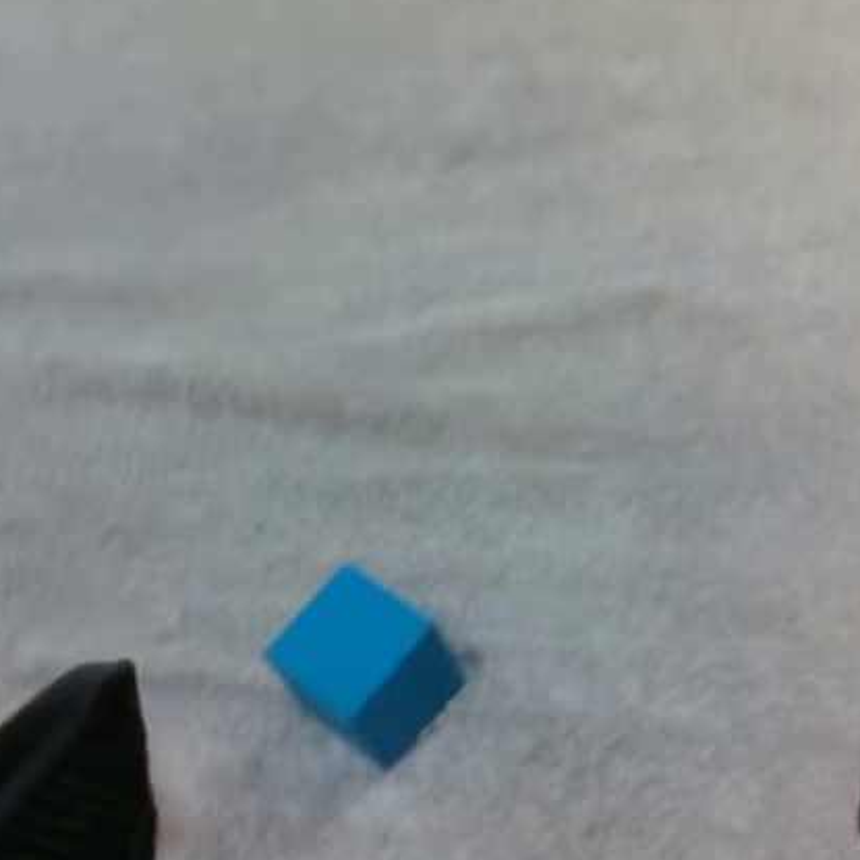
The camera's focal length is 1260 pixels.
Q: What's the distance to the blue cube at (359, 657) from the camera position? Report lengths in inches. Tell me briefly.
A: The distance from the camera to the blue cube at (359, 657) is 14.2 inches.
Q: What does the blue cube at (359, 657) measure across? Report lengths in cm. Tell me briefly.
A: The width across the blue cube at (359, 657) works out to 5.1 centimeters.
